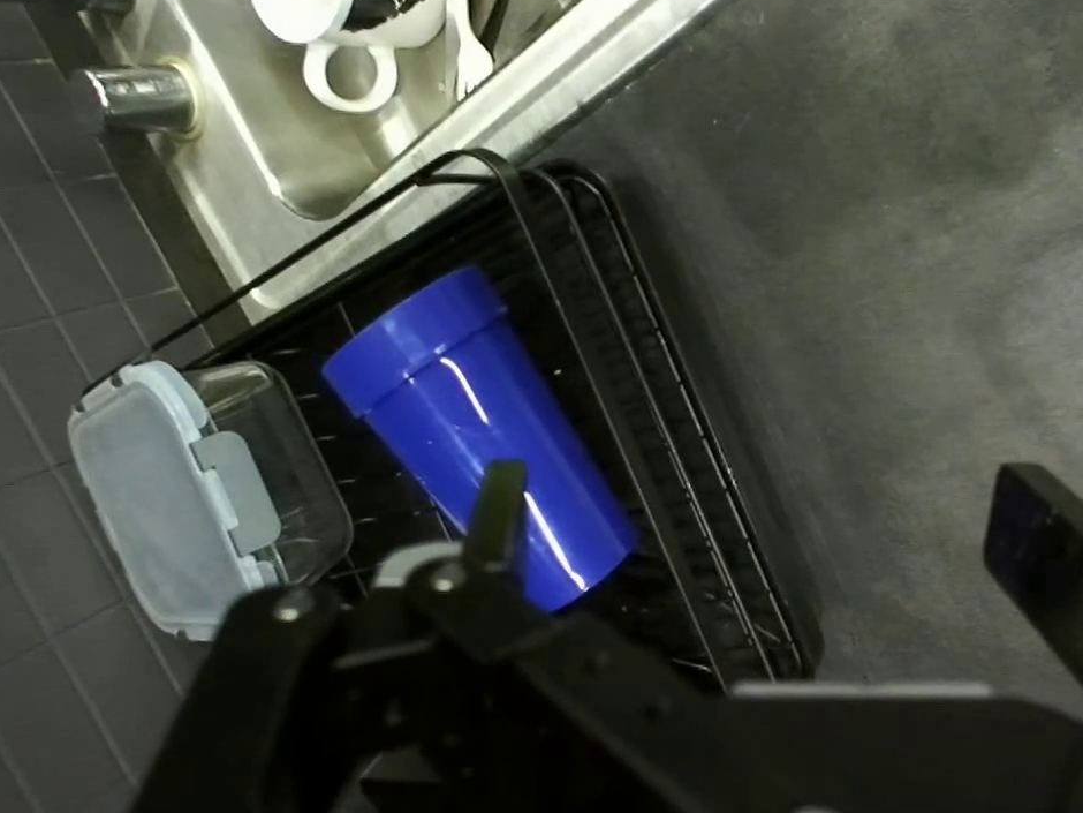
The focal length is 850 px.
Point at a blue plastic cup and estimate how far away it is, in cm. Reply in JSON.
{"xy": [490, 409], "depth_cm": 37.5}
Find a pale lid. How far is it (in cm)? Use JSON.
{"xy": [161, 502], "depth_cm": 45.9}
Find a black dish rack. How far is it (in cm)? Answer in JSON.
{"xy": [661, 445], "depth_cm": 40.6}
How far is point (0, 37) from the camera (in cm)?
63.6
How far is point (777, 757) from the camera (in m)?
0.077
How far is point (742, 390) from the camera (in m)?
0.424
